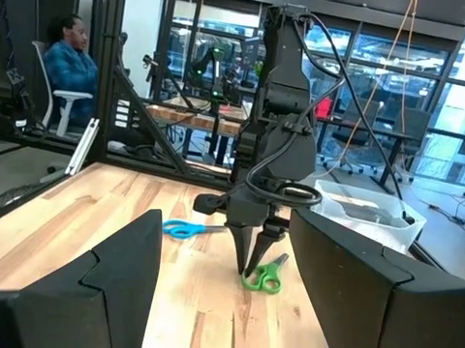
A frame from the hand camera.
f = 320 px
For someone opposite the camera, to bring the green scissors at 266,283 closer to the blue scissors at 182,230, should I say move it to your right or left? right
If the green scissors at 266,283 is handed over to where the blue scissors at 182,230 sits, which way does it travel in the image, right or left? left
